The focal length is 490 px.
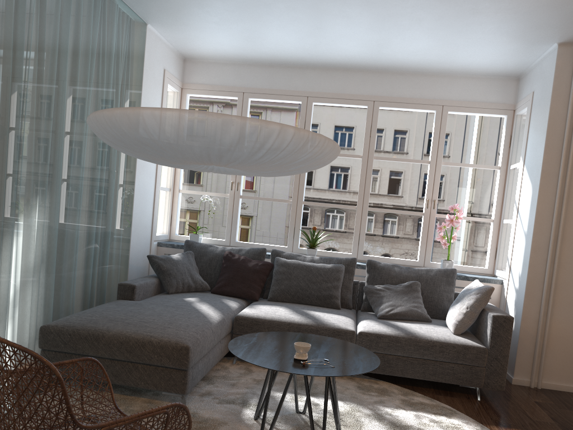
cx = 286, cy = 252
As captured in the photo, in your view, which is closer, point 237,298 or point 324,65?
point 237,298

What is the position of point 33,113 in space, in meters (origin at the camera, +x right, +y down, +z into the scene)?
(-1.56, -0.85, 3.05)

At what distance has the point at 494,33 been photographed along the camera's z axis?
3.88 metres

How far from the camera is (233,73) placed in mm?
5284

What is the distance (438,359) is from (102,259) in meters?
2.77

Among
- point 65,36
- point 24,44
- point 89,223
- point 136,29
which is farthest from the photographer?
point 136,29

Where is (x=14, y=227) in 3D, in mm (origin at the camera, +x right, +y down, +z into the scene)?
(-1641, -148, 2983)

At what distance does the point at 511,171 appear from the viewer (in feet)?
51.7

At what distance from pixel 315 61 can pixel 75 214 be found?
2.83 metres

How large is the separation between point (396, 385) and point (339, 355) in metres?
1.25

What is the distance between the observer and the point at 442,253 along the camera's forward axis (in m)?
55.3

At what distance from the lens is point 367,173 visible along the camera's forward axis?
5.14m

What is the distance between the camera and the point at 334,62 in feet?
16.3

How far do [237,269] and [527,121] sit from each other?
2.95 m

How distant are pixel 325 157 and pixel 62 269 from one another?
6.81 ft

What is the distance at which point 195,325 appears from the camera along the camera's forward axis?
10.7ft

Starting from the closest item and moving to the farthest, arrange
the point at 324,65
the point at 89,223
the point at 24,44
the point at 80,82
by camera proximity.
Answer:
the point at 24,44 → the point at 80,82 → the point at 89,223 → the point at 324,65

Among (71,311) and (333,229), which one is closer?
(71,311)

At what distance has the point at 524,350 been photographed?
4.12 metres

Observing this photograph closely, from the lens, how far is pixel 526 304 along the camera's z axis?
13.4 feet

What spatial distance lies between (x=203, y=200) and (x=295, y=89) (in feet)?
4.99

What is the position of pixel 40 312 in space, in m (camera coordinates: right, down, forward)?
(-1.65, 0.40, 3.33)

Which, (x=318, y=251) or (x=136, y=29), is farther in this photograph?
(x=318, y=251)
